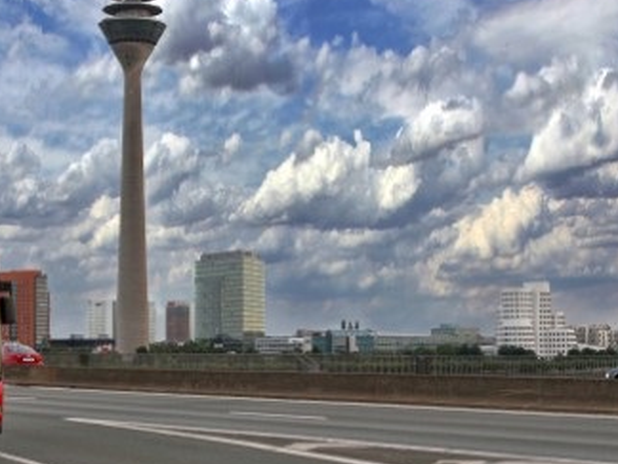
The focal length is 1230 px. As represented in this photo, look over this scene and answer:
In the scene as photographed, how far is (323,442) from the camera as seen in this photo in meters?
17.7

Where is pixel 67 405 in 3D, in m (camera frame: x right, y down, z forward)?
(-5.66, 4.07, 28.55)

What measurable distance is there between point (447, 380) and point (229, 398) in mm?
6988

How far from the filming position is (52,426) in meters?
21.2

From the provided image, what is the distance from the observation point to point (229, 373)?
115ft

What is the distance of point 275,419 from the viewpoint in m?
23.2

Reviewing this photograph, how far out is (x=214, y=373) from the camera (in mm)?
35517

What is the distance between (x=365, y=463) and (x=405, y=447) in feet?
6.90

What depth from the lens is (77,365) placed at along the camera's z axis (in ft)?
151

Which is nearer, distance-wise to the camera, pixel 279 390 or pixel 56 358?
pixel 279 390

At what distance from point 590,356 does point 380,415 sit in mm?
11954

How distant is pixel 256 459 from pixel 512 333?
52.7 meters

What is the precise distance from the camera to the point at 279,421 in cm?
2261

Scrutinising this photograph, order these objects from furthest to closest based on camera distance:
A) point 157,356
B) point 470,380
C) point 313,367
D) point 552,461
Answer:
point 157,356
point 313,367
point 470,380
point 552,461

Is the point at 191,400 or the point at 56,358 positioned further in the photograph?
the point at 56,358

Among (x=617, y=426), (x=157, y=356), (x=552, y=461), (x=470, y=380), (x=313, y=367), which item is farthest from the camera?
(x=157, y=356)

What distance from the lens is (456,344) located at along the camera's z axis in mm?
55637

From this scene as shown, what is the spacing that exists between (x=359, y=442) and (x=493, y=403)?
1009 centimetres

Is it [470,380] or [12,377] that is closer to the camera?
[470,380]

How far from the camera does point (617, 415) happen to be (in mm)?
24530

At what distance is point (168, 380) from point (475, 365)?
9486 mm

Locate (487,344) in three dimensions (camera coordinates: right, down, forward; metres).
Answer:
(8.35, 5.29, 58.45)

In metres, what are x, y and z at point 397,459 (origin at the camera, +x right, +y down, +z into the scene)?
(1.09, 2.80, 15.28)
